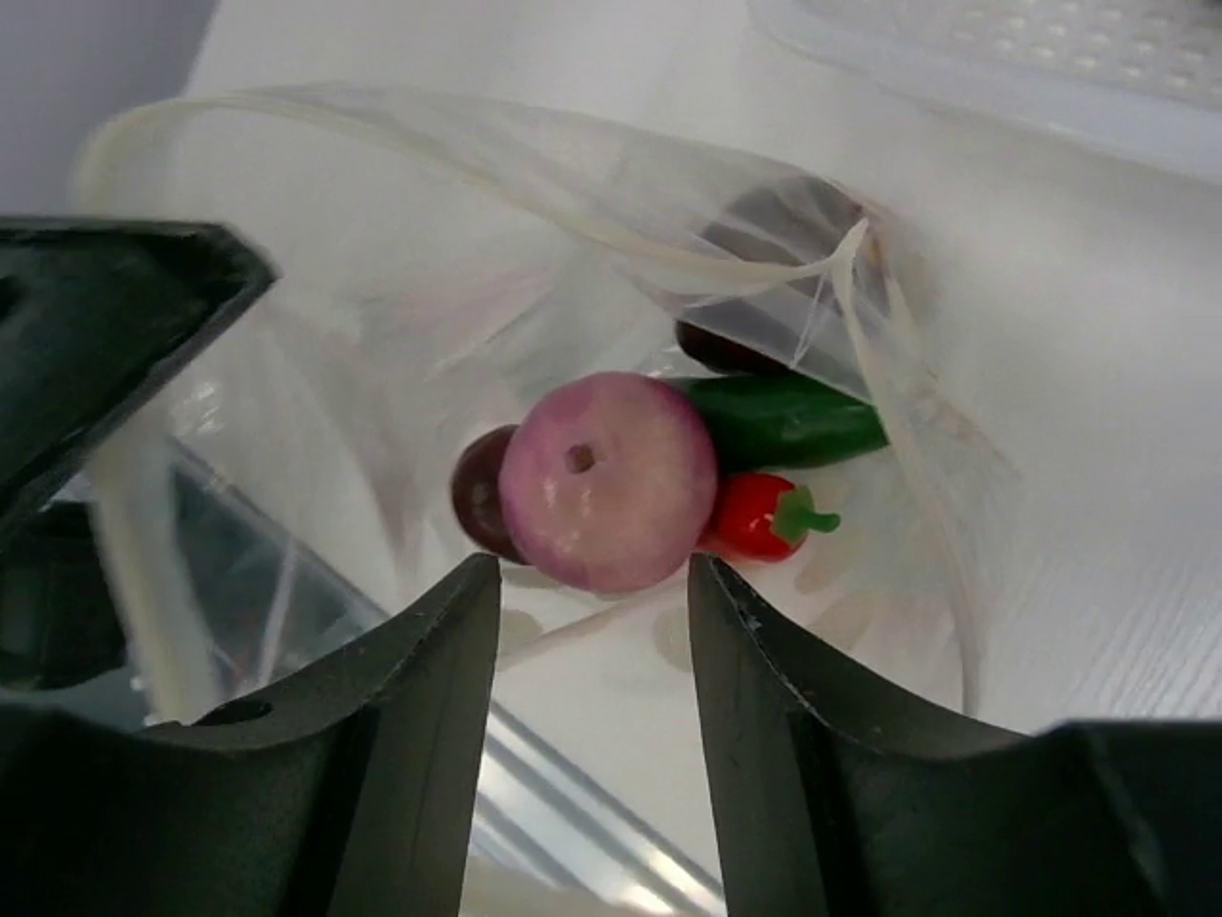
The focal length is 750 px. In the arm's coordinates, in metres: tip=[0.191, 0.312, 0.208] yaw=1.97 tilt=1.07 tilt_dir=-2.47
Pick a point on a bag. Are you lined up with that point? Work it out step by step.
Bag: at (482, 253)
Going straight down, the gripper lands at: (793, 566)
Error right in the picture: about -0.162 m
Error up in the picture: about 0.168 m
Picture right, in the arm's axes = (cos(yaw), sin(yaw)) = (cos(1.97), sin(1.97)) = (-0.389, 0.921)
Picture up, in the arm's axes = (-sin(yaw), cos(yaw)) = (-0.921, -0.389)
Move = error right * picture right + error up * picture up = -0.162 * (-0.389, 0.921) + 0.168 * (-0.921, -0.389) = (-0.092, -0.215) m
Target = tip + move = (0.191, 0.312) + (-0.092, -0.215) = (0.099, 0.097) m
Distance to move = sqrt((-0.092)^2 + (-0.215)^2) = 0.234 m
Lined up (within 0.02 m)? 0.234 >= 0.02, so no
